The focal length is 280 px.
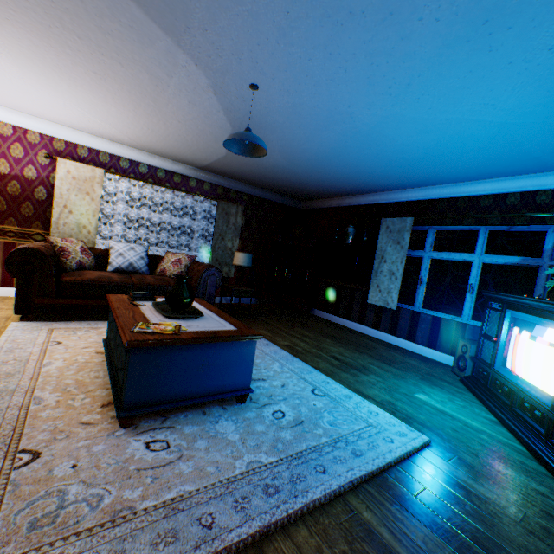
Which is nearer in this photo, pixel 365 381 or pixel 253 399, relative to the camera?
pixel 253 399

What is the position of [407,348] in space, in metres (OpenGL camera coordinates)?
(2.60, -1.43, -5.53)

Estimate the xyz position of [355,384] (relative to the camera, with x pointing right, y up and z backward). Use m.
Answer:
(0.98, -1.34, -3.45)

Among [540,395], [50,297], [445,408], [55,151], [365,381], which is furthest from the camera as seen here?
[55,151]

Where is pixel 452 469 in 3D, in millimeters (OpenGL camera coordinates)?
(1358, -1492, -2146)

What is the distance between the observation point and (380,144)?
12.8 feet

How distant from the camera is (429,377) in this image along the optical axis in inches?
161

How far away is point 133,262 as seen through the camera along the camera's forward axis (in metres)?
5.29

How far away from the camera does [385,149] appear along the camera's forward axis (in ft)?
13.2

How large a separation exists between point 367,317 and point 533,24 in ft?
17.1

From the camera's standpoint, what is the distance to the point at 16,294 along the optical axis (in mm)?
3777

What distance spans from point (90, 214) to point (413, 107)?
5.73m

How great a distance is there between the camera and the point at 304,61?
8.20 feet

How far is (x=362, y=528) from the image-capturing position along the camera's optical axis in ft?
5.06

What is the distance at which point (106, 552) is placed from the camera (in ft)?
3.96

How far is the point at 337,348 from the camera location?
4.87 metres

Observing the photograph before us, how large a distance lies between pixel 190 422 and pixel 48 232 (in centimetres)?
513

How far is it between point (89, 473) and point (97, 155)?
5.81 meters

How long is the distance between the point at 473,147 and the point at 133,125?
5.03 metres

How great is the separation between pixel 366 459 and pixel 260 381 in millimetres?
1330

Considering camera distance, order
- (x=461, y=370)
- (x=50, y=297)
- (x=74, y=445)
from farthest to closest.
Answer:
(x=461, y=370), (x=50, y=297), (x=74, y=445)

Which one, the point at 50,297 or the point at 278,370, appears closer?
the point at 278,370

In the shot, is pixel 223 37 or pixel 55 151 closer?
pixel 223 37
